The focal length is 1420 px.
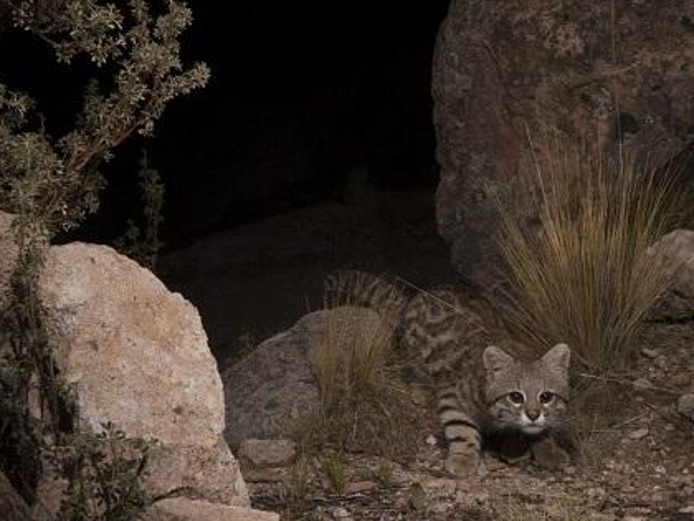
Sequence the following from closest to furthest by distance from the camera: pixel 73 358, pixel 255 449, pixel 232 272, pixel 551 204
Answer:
1. pixel 73 358
2. pixel 255 449
3. pixel 551 204
4. pixel 232 272

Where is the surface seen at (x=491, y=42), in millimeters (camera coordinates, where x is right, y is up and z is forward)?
(802, 1211, 7947)

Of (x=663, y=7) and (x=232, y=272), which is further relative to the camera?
(x=232, y=272)

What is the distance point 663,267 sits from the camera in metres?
7.03

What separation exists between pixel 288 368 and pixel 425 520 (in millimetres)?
1596

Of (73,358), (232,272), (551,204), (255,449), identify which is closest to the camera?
(73,358)

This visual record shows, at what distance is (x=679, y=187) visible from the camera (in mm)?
7827

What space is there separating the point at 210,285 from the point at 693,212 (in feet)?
12.8

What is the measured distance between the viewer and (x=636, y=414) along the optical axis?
6.68 m

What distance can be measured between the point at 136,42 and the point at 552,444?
2.61 meters

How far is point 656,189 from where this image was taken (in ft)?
25.4

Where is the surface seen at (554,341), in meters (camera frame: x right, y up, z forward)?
(1.02, -0.40, 7.07)

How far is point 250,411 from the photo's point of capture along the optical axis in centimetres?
684

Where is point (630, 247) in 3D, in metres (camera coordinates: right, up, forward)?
(1.41, 0.07, 7.12)

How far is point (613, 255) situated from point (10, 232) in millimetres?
3062

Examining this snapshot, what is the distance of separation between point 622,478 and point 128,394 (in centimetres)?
241

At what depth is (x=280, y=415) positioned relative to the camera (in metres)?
6.72

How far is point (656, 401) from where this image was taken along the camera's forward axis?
6.73 metres

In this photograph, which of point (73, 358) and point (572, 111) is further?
point (572, 111)

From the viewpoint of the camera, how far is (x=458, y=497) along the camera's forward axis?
19.8 feet

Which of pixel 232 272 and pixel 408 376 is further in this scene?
pixel 232 272

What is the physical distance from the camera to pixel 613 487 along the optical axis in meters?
6.14

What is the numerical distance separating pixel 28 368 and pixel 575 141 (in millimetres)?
3975
